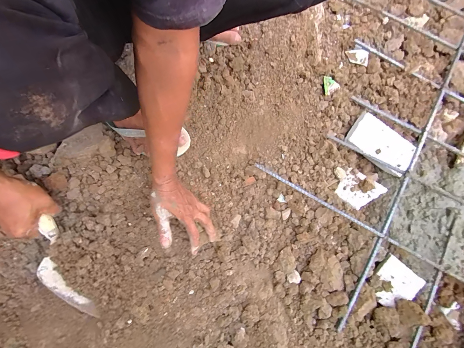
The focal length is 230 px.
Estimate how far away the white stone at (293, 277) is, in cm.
61.5
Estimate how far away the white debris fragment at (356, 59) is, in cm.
75.3
